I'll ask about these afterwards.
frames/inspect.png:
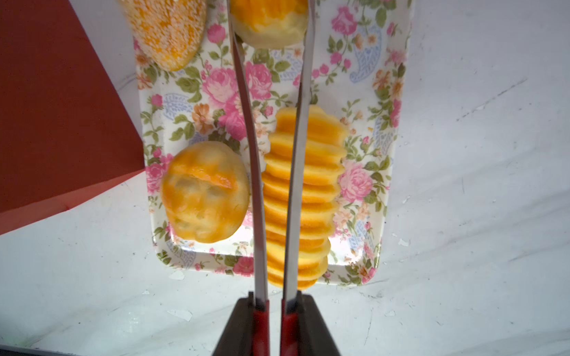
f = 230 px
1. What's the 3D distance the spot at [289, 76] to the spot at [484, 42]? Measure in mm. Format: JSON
{"answer_mm": 151}
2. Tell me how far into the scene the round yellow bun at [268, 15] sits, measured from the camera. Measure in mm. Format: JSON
{"answer_mm": 140}
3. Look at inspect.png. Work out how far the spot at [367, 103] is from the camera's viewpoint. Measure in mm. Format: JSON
{"answer_mm": 197}
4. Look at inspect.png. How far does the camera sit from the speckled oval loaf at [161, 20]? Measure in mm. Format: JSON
{"answer_mm": 151}
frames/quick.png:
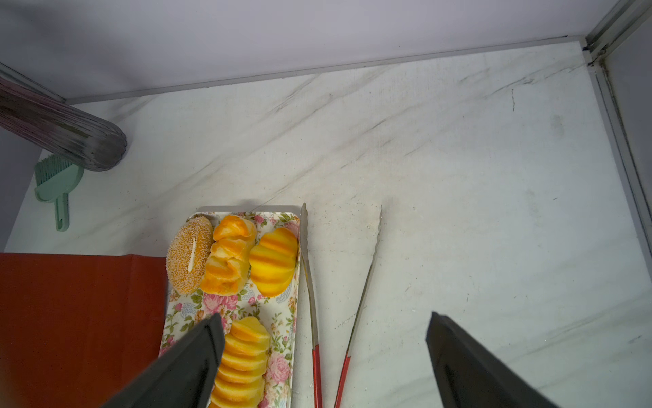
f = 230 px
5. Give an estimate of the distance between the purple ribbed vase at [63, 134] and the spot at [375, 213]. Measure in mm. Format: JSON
{"answer_mm": 585}
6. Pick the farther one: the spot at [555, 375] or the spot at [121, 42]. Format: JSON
{"answer": "spot at [121, 42]"}
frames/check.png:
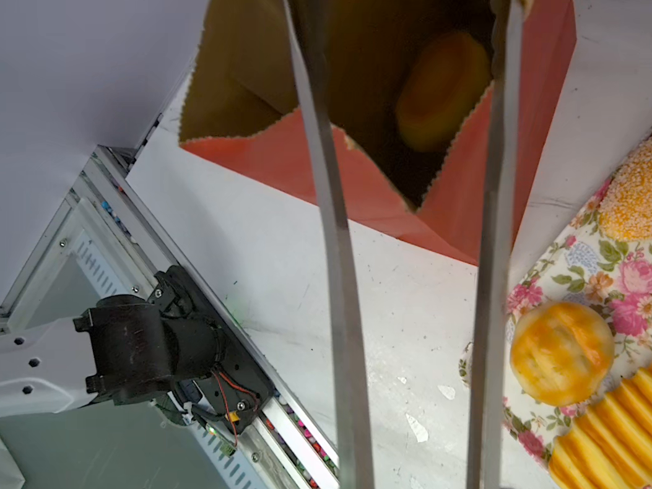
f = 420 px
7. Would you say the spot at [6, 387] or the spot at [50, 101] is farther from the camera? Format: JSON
{"answer": "spot at [50, 101]"}
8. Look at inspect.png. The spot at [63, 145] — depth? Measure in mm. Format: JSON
{"answer_mm": 150}
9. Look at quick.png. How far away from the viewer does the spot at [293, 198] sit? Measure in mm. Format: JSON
{"answer_mm": 392}
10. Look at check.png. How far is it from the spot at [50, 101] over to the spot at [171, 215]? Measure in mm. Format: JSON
{"answer_mm": 186}
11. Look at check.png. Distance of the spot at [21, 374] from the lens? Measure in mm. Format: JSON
{"answer_mm": 349}
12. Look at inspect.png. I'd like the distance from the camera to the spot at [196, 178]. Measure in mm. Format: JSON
{"answer_mm": 175}
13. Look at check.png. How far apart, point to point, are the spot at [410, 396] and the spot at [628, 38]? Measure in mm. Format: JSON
{"answer_mm": 361}
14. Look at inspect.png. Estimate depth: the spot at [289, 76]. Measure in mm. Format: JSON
{"answer_mm": 195}
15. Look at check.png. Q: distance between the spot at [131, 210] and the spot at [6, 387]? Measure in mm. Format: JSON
{"answer_mm": 310}
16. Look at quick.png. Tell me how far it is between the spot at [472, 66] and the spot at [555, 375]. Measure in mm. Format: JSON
{"answer_mm": 418}
